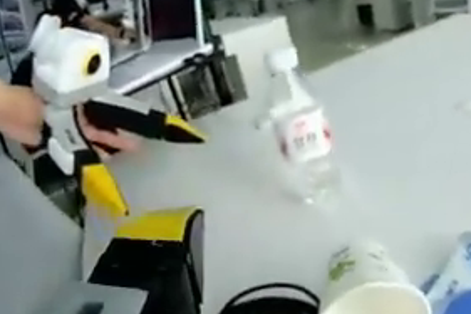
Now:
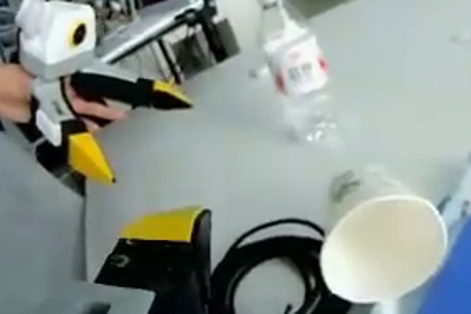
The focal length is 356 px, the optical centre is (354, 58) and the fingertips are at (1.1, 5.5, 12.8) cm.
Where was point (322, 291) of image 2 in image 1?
out of view
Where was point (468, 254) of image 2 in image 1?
out of view
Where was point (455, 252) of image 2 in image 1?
out of view
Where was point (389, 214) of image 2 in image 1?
[380, 298]
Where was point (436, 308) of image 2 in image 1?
out of view
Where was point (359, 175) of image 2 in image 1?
[355, 254]
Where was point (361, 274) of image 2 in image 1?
out of view
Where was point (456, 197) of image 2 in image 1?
[444, 276]
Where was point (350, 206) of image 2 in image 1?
[344, 288]
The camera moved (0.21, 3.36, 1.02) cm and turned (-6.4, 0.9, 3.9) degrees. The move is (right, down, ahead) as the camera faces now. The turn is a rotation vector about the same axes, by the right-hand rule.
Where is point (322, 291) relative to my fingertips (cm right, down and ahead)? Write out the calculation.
Match in image 1: out of view, so can't triangulate
Depth by eye ≈ 19.6 cm
Right of the camera ≈ -2.1 cm
Down from the camera ≈ 15.1 cm
From the fingertips = (right, down, depth) - fingertips = (-2.1, 15.1, 19.6) - (1.1, 5.5, 12.8) = (-3.2, 9.6, 6.8) cm
Between the fingers? no
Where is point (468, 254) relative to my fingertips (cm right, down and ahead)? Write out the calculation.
Match in image 1: out of view, so can't triangulate
Depth by eye ≈ 19.4 cm
Right of the camera ≈ 7.3 cm
Down from the camera ≈ 12.4 cm
From the fingertips = (right, down, depth) - fingertips = (7.3, 12.4, 19.4) - (1.1, 5.5, 12.8) = (6.2, 6.9, 6.6) cm
Between the fingers? no
